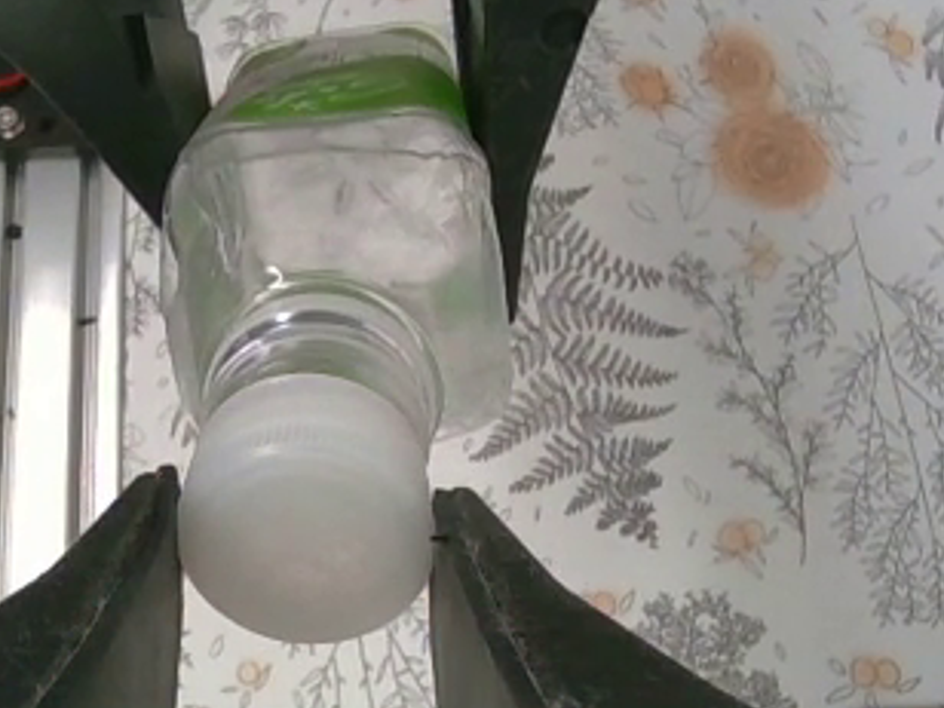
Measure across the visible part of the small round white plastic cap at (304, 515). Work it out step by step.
Actual size ≈ 3.2 cm
Edges: (304, 375), (304, 642)
Apparent size = 642 - 375 = 267 px
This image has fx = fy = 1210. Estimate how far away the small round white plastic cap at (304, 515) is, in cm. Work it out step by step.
Depth = focal length * actual size / apparent size = 1210 * 3.2 / 267 = 14.5 cm
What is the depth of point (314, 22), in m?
0.50
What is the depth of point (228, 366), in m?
0.17
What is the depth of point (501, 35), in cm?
19.2
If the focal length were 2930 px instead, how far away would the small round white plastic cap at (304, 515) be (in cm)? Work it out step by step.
Depth = focal length * actual size / apparent size = 2930 * 3.2 / 267 = 35.1 cm
